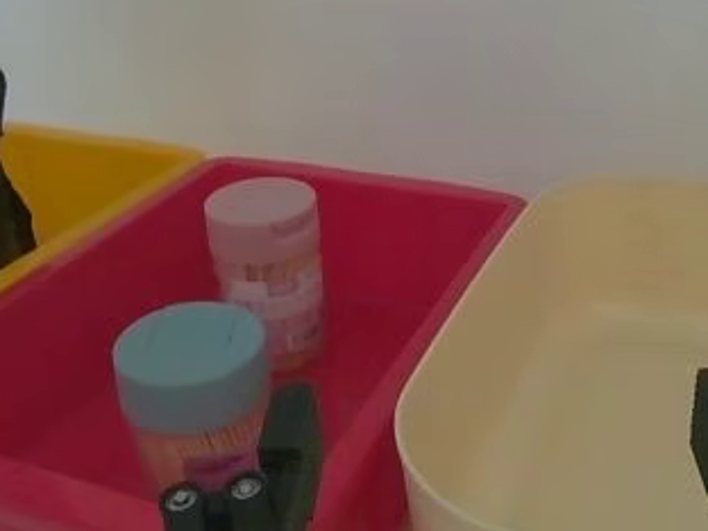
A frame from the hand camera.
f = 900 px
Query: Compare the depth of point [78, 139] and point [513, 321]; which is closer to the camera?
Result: point [513, 321]
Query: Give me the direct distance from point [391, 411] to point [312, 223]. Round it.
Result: 0.13 m
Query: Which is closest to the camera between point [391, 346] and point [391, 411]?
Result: point [391, 411]
